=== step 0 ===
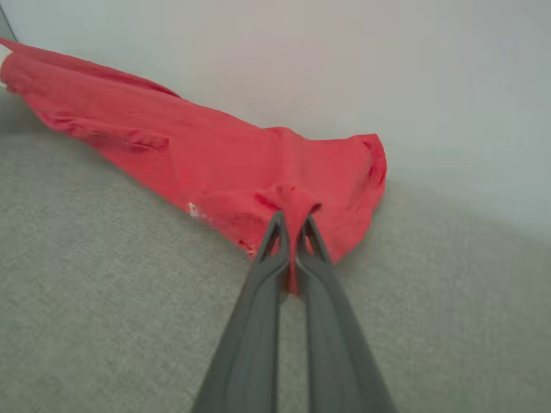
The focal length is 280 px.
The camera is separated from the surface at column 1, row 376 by 13.2 centimeters.
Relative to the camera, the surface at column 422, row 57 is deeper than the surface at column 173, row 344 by 12.5 centimeters.
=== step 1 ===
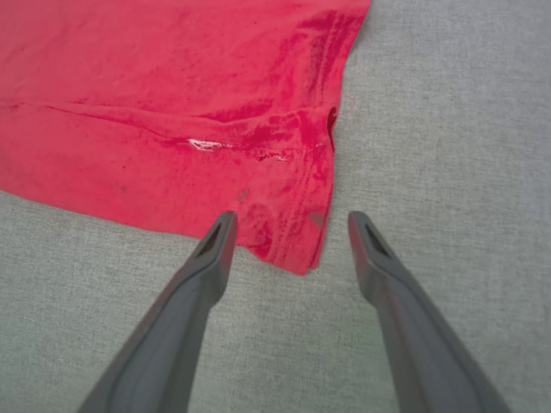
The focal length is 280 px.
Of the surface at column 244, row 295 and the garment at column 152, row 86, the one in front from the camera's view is the surface at column 244, row 295.
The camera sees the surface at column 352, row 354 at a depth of 14.1 centimeters.
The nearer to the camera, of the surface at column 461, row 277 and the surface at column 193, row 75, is the surface at column 461, row 277.
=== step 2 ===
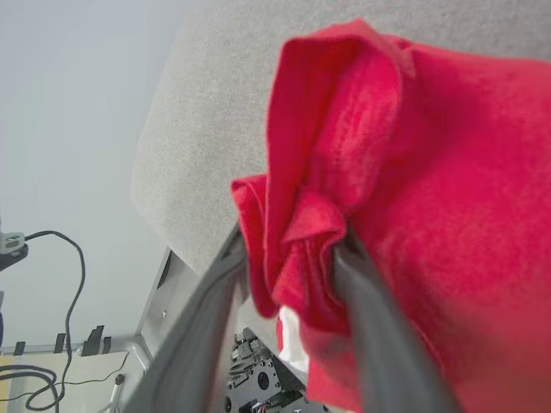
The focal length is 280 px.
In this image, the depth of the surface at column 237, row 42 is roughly 29.1 centimeters.
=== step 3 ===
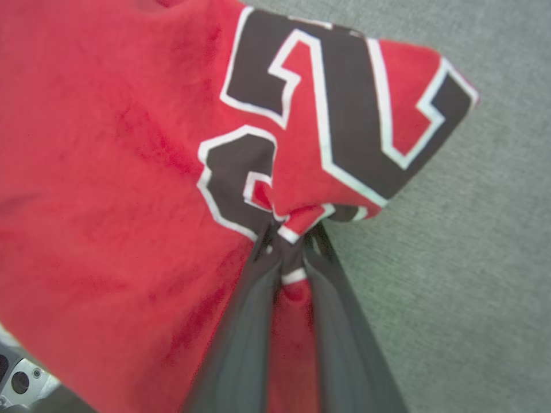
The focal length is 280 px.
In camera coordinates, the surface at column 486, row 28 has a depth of 11.5 centimeters.
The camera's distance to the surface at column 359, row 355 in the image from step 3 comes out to 5.5 centimeters.
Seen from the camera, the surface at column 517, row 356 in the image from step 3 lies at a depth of 11.4 centimeters.
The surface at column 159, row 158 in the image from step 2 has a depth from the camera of 37.5 centimeters.
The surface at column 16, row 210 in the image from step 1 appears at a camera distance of 18.1 centimeters.
